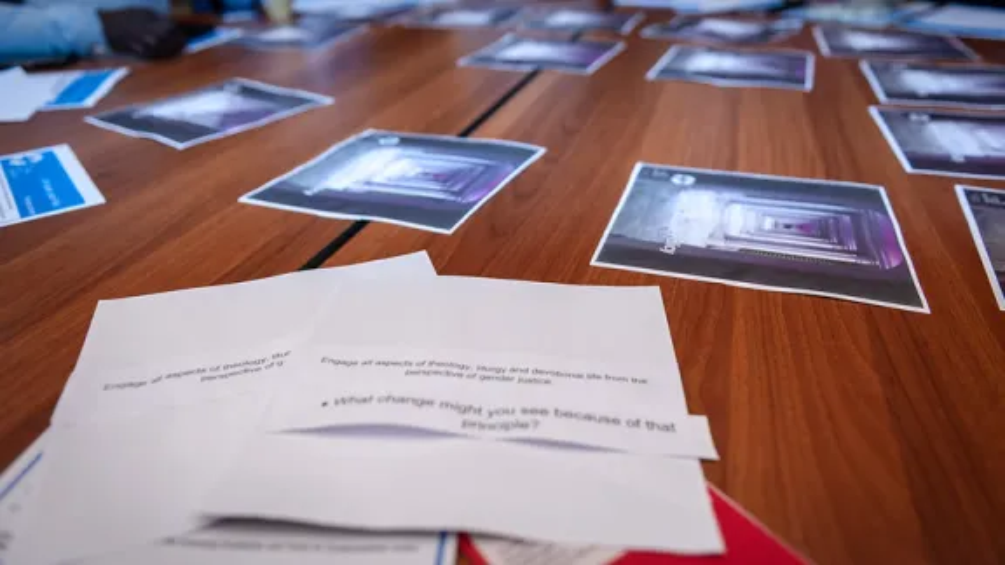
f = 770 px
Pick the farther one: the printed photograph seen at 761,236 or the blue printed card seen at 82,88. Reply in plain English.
Of the printed photograph seen at 761,236 and the blue printed card seen at 82,88, the one sitting further away is the blue printed card.

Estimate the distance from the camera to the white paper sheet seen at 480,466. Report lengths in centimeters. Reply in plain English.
The white paper sheet seen at 480,466 appears at a camera distance of 37.0 centimetres.

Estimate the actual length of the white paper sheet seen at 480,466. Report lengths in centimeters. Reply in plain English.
Lengthwise, the white paper sheet seen at 480,466 comes in at around 21.3 centimetres.

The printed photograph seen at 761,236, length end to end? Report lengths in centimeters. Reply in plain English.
Physically, the printed photograph seen at 761,236 is about 21.1 centimetres in length.

